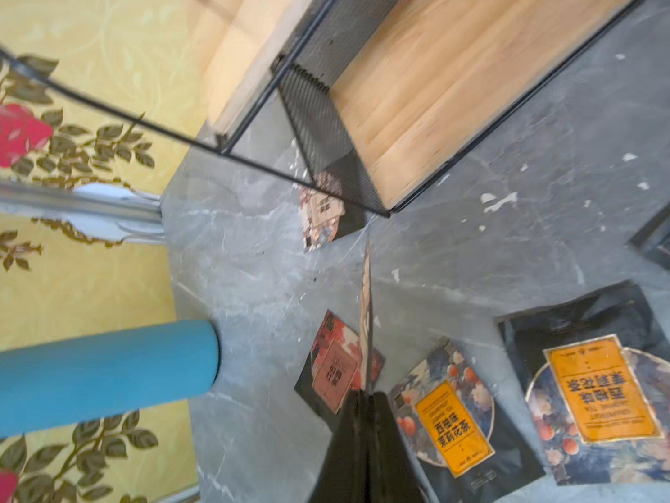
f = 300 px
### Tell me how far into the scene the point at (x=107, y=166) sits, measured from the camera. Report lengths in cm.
58.0cm or so.

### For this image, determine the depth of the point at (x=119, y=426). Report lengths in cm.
It's 48.8cm away.

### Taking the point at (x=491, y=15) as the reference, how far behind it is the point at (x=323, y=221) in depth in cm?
That's about 12.0cm.

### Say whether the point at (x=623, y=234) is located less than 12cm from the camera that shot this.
No.

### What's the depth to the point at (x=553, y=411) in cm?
Close to 17.7cm.

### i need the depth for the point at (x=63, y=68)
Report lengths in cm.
Roughly 40.3cm.

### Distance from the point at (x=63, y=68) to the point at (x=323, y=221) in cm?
Looks like 38.8cm.

